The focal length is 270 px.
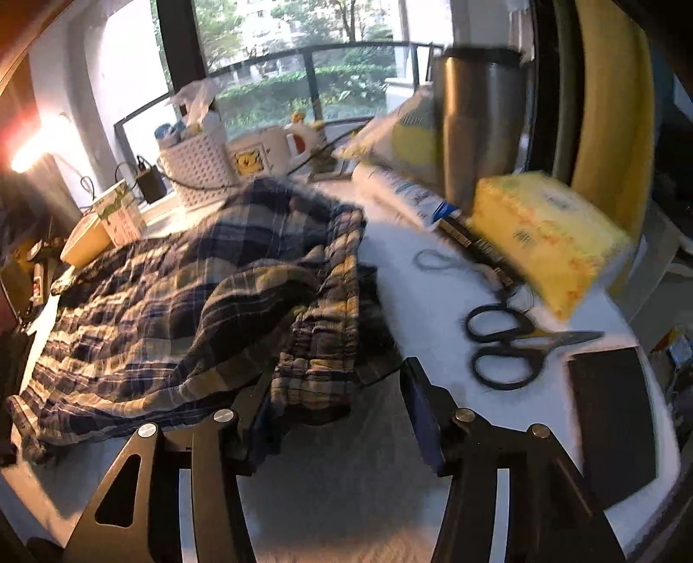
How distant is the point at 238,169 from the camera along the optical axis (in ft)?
1.14

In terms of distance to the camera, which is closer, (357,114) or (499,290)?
(499,290)

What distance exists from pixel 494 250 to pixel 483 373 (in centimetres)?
9.4

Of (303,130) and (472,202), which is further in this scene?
(303,130)

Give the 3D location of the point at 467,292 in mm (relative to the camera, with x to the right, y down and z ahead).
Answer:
(86, -3, 172)

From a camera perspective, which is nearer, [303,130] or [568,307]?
[568,307]

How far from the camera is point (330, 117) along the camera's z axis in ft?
5.47

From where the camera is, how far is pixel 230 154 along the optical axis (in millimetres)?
330

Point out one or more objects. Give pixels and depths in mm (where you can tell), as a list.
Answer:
- white basket (199,169): 323 mm
- pants (182,303)
- yellow tissue pack (546,238): 134 mm
- gathered waistband (329,303)
- steel tumbler (477,126): 167 mm
- dark flat slab (615,425)

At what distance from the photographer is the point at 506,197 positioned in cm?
15.9

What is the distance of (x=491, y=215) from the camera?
180 mm

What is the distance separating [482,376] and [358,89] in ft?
6.98

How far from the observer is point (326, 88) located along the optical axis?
58.68 inches

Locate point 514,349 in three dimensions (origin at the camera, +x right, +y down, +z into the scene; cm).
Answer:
(10.2, 3.2, 13.4)

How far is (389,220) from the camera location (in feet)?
0.79

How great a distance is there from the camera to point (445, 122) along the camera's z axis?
18.5 centimetres

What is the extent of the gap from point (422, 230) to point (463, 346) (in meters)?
0.12

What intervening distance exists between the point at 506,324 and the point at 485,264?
47mm
